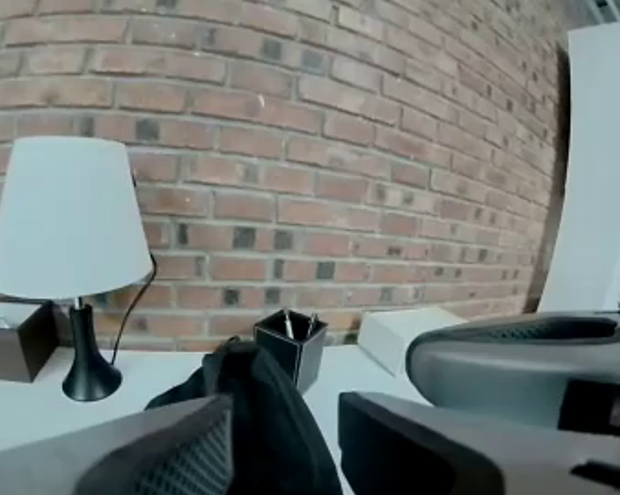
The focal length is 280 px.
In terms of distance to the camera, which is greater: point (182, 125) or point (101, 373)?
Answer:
point (182, 125)
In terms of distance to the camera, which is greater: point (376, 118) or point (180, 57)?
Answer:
point (376, 118)
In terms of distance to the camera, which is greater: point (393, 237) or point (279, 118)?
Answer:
point (393, 237)
